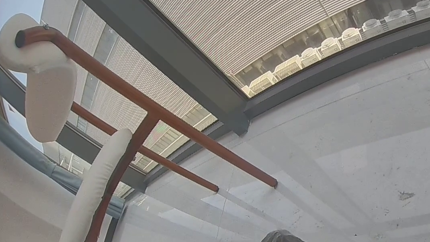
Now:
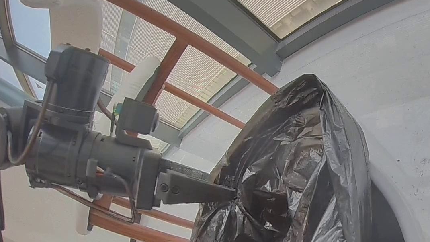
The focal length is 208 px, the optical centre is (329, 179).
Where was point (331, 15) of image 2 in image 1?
[296, 80]
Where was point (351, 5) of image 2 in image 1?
[315, 72]
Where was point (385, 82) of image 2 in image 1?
[344, 155]
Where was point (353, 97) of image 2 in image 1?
[315, 169]
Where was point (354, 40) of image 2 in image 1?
[317, 108]
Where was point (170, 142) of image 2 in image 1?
[135, 187]
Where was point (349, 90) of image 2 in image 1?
[311, 161]
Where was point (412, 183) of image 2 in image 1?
out of view
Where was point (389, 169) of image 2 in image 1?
out of view
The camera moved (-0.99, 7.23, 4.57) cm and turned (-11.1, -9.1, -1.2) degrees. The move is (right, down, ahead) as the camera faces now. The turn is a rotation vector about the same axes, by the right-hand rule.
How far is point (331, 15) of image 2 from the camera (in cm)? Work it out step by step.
Same point in image 1: (296, 80)
Lens distortion: too large to triangulate
Estimated depth ~ 64.9 cm
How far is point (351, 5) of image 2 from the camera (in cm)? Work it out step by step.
Same point in image 1: (315, 72)
Lens distortion: too large to triangulate
Estimated depth ~ 59.5 cm
